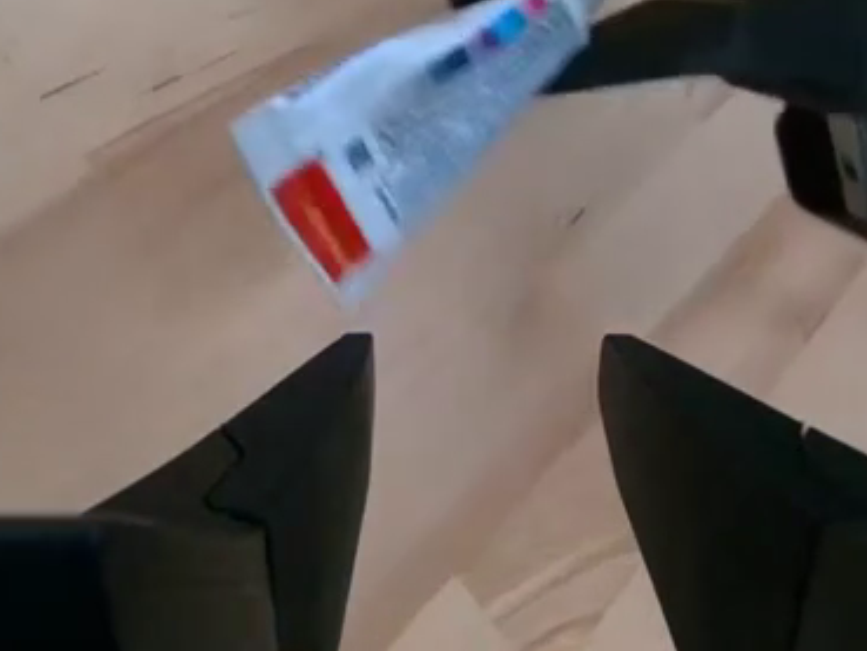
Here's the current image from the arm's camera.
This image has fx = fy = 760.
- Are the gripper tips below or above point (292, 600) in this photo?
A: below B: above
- B
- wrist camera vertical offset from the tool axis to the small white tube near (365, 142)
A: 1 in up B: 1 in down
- A
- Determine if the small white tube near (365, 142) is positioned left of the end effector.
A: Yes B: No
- A
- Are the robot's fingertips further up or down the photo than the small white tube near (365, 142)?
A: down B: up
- A
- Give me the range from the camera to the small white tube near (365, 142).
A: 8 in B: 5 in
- B
